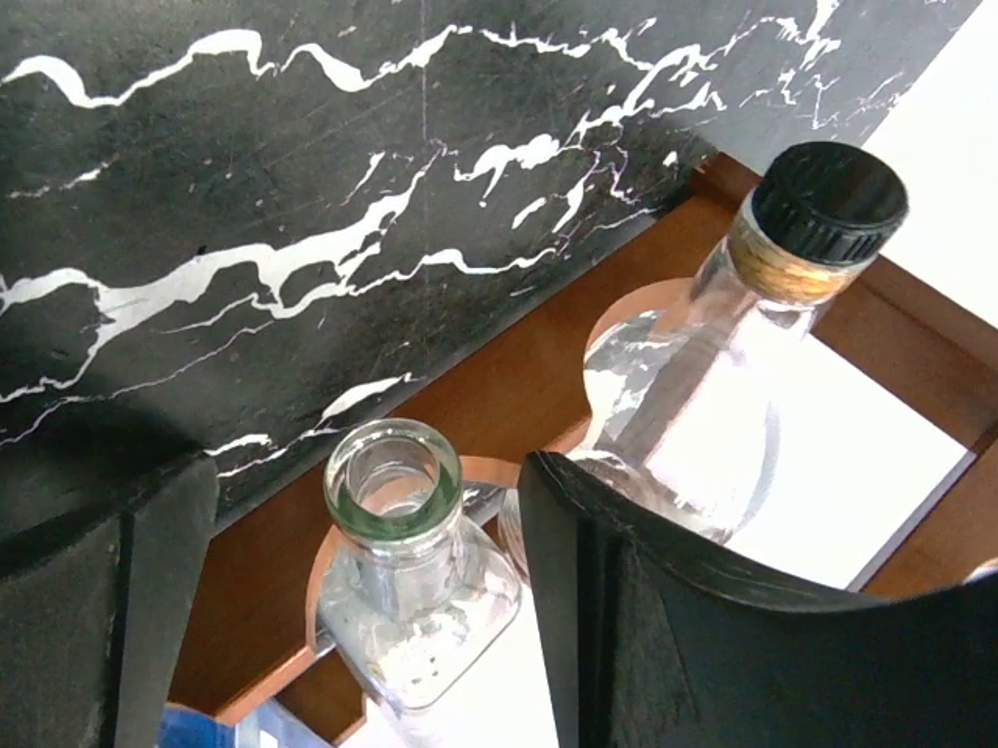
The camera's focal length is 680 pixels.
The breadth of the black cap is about 28 millimeters.
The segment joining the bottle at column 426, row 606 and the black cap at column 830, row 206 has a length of 134 millimeters.
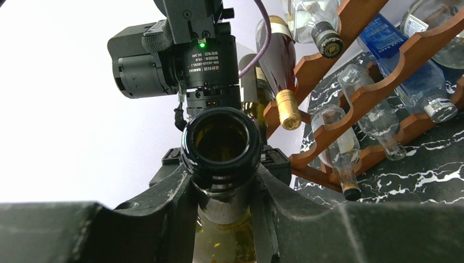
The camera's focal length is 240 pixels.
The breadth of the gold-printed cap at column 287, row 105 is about 26 millimeters.
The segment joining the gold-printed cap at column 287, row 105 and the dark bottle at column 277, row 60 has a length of 112 millimeters.
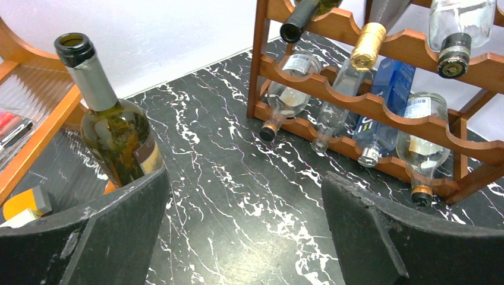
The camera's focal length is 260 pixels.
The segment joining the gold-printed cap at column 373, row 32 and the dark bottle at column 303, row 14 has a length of 90 millimeters.
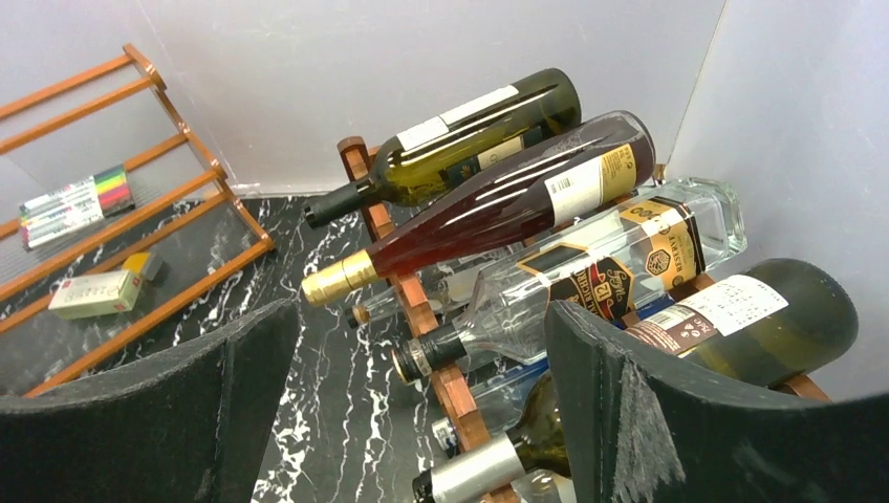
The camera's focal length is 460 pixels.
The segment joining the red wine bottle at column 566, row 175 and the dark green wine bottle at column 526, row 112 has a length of 97 millimeters.
